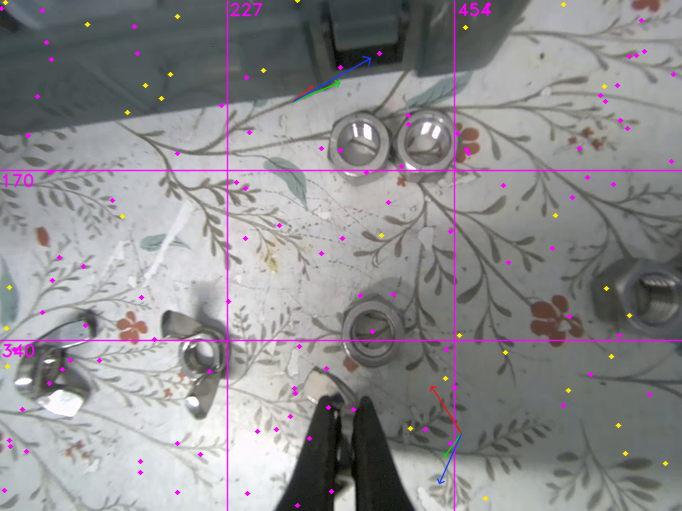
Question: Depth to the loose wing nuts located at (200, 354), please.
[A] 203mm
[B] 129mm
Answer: [B] 129mm

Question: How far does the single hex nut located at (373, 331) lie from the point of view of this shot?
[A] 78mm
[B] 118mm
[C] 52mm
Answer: [B] 118mm

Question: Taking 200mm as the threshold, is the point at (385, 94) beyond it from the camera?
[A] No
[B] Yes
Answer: [A] No

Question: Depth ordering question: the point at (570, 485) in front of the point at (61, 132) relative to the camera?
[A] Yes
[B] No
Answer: [A] Yes

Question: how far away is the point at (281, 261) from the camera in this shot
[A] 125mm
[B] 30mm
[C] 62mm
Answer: [A] 125mm

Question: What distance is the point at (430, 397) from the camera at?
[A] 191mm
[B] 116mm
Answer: [B] 116mm

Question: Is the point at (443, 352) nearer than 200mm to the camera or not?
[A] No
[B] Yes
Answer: [B] Yes

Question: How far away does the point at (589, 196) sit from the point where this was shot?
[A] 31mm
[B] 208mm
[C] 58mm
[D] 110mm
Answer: [D] 110mm

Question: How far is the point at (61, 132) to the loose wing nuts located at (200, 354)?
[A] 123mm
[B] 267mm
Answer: [A] 123mm

